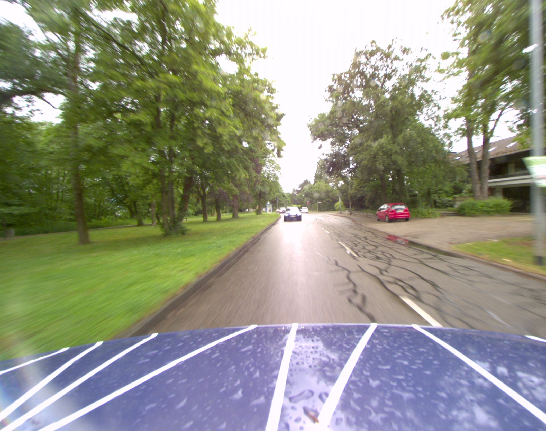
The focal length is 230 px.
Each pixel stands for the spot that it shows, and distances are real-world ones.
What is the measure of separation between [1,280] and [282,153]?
1152 centimetres

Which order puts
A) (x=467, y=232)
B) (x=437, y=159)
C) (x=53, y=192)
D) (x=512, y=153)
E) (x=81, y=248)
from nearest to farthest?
(x=467, y=232)
(x=81, y=248)
(x=437, y=159)
(x=512, y=153)
(x=53, y=192)

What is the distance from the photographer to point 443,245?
8717 millimetres

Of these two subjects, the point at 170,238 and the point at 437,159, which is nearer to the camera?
the point at 170,238

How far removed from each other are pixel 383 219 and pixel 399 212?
1987 millimetres

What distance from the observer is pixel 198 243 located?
11.0 meters

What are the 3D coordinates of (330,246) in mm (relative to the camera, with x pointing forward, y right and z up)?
(8824, 2268, -1188)

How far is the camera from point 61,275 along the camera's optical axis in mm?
6627

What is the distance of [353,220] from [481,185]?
39.3 ft

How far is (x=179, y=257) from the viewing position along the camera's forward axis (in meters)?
7.28

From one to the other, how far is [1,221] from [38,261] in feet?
55.6

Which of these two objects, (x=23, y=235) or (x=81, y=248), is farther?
(x=23, y=235)

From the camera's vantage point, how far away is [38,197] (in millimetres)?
30001

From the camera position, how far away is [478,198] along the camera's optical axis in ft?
57.6

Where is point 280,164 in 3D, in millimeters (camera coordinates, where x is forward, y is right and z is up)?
(45857, 1674, 10005)

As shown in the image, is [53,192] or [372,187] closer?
[372,187]

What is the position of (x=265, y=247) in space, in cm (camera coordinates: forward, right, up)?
(972, -25, -129)

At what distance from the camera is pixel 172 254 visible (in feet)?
26.8

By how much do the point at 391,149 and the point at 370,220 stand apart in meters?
8.98

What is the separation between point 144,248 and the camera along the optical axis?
436 inches

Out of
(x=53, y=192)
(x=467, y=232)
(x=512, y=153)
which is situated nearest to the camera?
(x=467, y=232)

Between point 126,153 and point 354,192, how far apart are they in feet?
95.7

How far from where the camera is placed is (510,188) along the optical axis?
18562 millimetres
